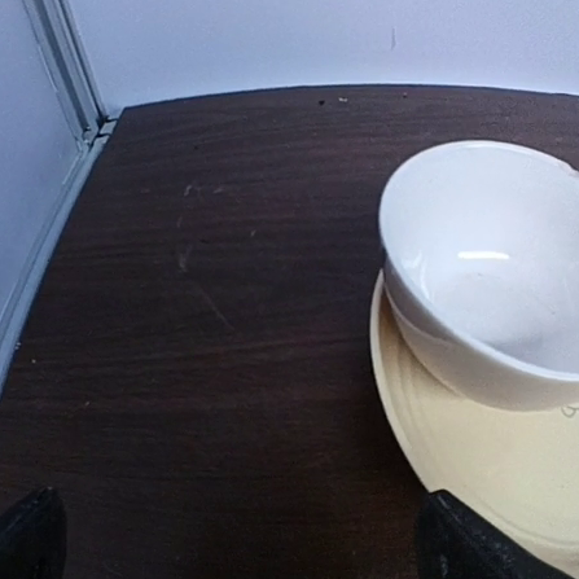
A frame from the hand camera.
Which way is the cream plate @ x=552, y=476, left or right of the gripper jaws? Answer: Right
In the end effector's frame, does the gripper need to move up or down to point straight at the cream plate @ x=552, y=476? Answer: Down
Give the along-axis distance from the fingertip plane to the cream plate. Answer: Around 2.8cm
